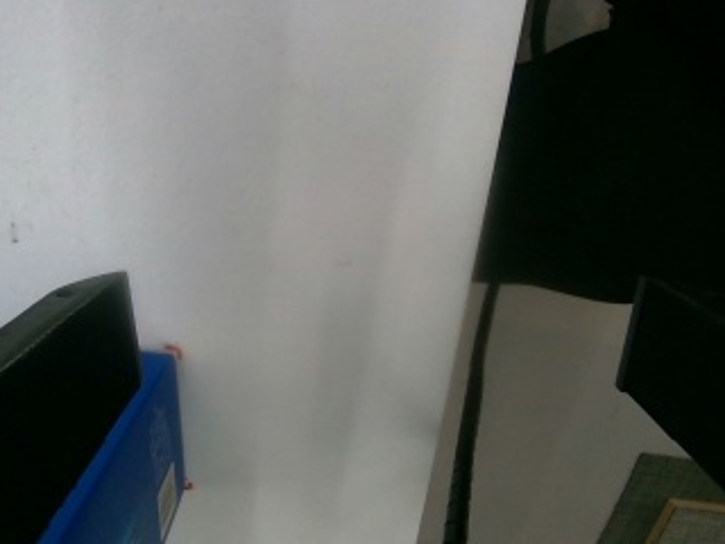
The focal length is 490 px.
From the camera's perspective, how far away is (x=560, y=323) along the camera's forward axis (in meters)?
0.97

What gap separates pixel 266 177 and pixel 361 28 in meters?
0.07

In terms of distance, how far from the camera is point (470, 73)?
20.3 centimetres

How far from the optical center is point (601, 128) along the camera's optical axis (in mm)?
330

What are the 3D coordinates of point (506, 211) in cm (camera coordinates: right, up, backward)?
(10.0, 4.2, -35.4)

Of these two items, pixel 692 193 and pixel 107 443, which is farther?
pixel 692 193

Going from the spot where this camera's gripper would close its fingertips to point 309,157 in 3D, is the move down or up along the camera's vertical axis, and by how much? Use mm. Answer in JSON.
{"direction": "up", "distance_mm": 58}

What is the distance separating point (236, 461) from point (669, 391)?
246 mm

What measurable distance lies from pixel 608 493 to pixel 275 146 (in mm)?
1239

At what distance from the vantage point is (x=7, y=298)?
0.776 feet

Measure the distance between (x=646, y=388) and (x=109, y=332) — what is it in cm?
9.8

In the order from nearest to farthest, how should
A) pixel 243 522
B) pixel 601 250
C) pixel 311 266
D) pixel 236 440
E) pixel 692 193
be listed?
pixel 311 266 → pixel 236 440 → pixel 243 522 → pixel 692 193 → pixel 601 250

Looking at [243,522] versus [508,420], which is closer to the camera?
[243,522]

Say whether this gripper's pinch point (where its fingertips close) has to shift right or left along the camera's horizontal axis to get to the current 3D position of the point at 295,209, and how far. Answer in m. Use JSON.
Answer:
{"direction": "left", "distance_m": 0.033}

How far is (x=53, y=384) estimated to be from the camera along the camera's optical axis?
0.230 ft

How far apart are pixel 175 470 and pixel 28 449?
8.75 inches

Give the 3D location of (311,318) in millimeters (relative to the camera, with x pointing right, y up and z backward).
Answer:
(-26, -23, -245)

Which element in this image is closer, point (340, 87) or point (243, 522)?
point (340, 87)

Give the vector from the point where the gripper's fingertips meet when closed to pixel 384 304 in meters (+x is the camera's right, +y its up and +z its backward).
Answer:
(0.008, -0.008, -0.128)

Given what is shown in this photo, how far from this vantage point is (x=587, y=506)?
1.16 metres

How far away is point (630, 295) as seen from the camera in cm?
39.3

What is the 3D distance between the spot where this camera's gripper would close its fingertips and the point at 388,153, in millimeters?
117

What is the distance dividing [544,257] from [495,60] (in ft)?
0.65

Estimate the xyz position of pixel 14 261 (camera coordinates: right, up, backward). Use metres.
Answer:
(-0.171, 0.005, -0.229)

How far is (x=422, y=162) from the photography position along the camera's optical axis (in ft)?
0.71

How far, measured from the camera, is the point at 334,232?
0.747ft

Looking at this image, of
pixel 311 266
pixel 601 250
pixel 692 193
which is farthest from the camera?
pixel 601 250
